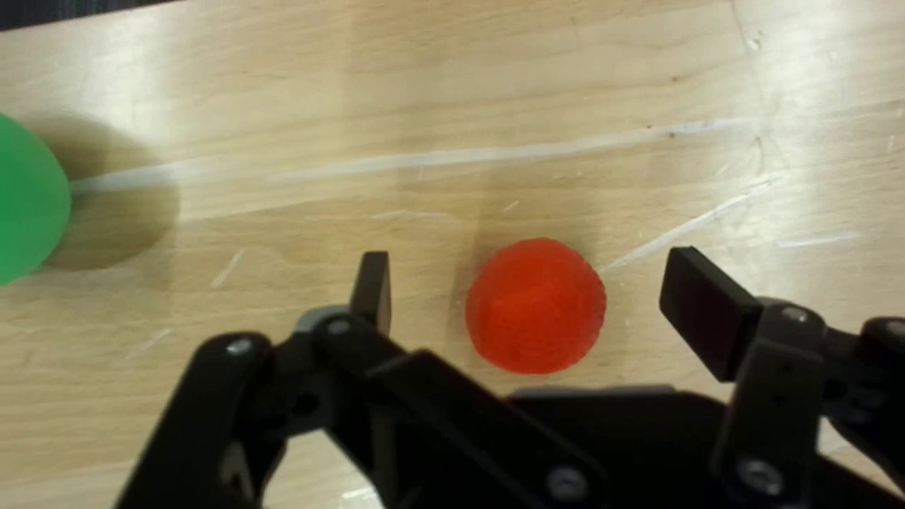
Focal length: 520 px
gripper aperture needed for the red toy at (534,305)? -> About 0.043 meters across.
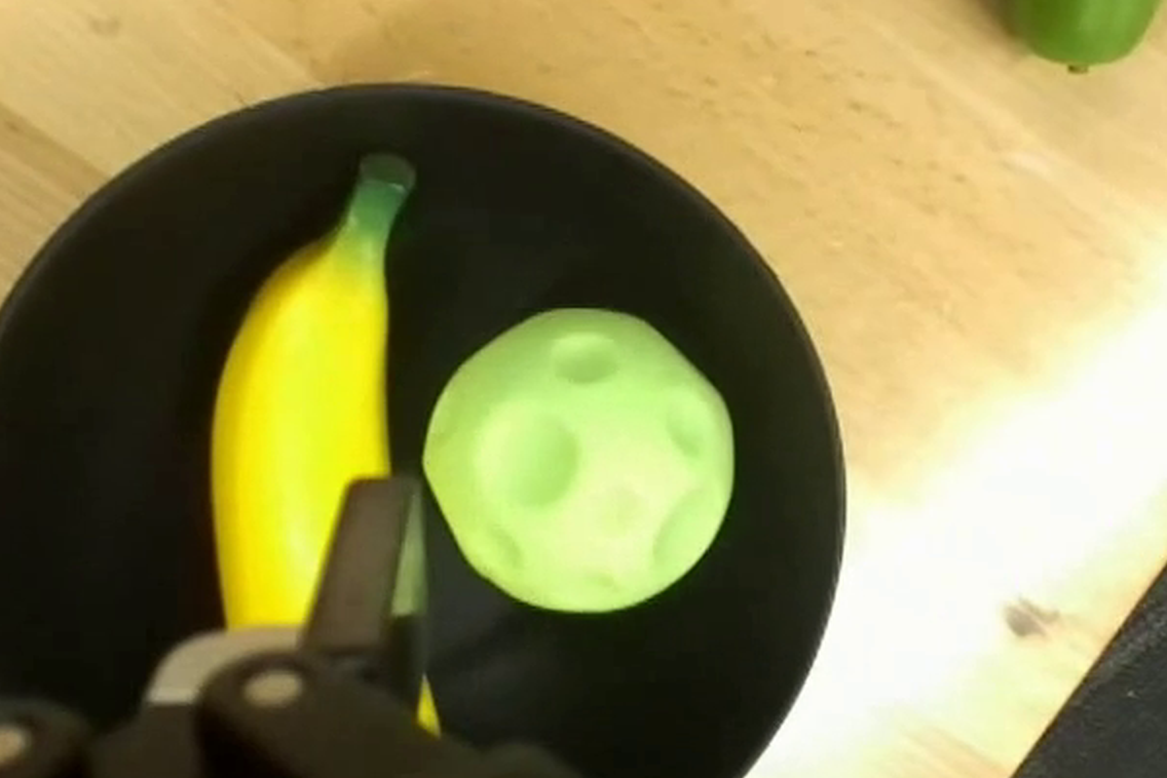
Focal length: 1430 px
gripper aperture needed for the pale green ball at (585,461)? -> About 0.062 meters across.
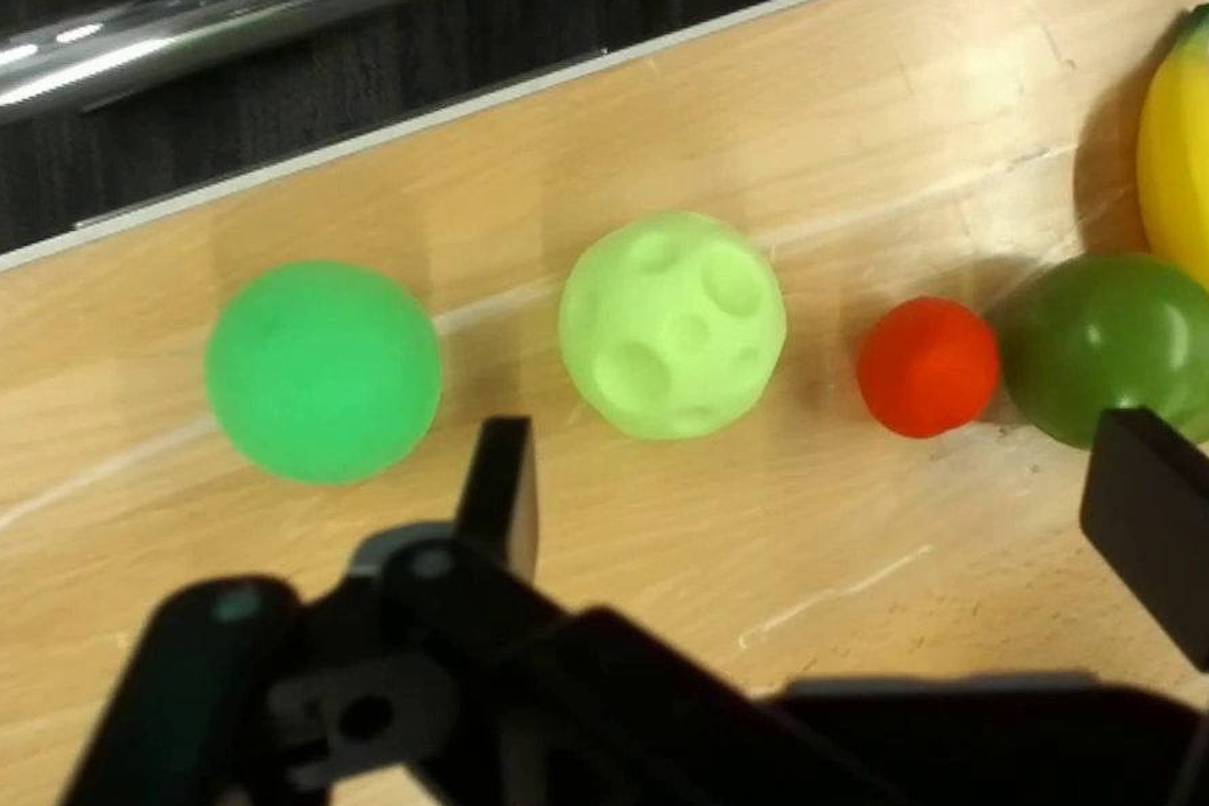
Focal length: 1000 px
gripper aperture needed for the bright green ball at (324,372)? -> About 0.058 meters across.
